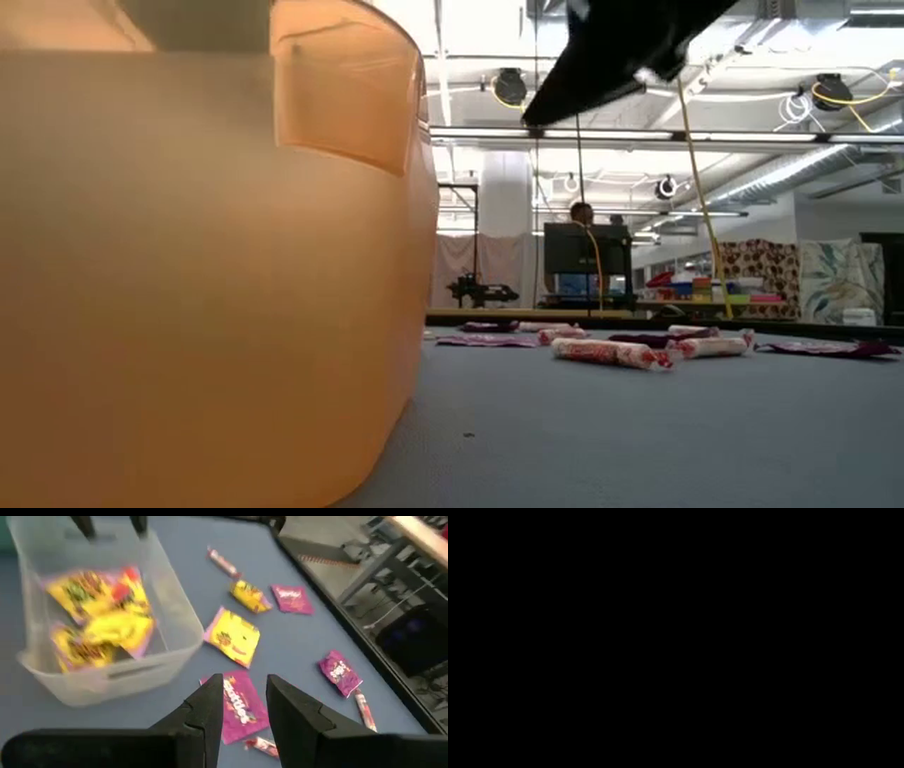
[request] What's the remaining forward stroke to the magenta packet at (237, 705)? I need it in centimetres. Answer in a sentence.
[reply] The axial distance from the jaws to the magenta packet at (237, 705) is 13.8 cm.
[request] Does pointing the jaws straight at the magenta packet at (237, 705) require an upward or a downward shift in the gripper camera image? Answer in a sentence.
[reply] For pointing at the magenta packet at (237, 705), the required shift in the wrist image is down.
